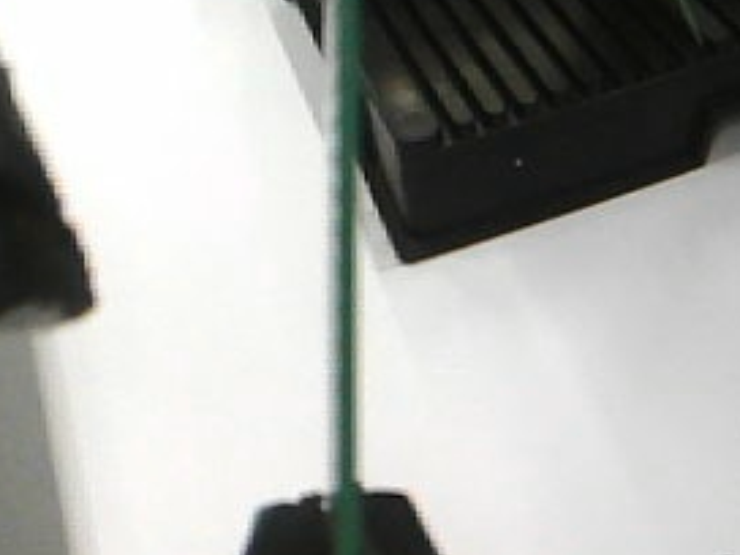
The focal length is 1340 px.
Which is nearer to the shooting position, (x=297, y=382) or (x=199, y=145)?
(x=297, y=382)

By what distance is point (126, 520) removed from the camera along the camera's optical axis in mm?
339

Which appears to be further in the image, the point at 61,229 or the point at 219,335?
the point at 219,335

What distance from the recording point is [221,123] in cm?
43.7

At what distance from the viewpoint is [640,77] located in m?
0.373

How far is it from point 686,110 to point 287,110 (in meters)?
0.129

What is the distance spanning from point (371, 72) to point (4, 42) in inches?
6.62

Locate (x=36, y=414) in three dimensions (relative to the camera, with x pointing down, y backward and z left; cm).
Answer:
(3.9, -37.7, 9.4)

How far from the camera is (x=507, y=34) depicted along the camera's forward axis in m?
0.393

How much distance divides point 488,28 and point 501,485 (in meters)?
0.141

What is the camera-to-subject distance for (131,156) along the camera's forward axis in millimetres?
433

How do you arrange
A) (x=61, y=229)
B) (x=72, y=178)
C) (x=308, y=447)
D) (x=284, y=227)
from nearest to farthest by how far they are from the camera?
(x=61, y=229), (x=308, y=447), (x=284, y=227), (x=72, y=178)

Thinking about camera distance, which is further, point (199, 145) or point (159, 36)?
point (159, 36)

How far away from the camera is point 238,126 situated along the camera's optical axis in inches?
17.12

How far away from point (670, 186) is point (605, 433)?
88 millimetres

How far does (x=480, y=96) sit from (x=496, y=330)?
0.215ft

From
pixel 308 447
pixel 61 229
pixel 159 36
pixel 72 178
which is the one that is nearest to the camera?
pixel 61 229

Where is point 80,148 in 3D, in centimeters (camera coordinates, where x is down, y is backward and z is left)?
(-4.3, -43.9, 9.6)

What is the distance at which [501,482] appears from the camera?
0.332 m

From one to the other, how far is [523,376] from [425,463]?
0.036 meters

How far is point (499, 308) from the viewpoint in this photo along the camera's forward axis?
368 millimetres

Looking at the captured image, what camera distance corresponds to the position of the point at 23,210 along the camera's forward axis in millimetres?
81

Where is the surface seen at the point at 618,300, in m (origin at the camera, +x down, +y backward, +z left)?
(0.006, -0.365, -0.067)
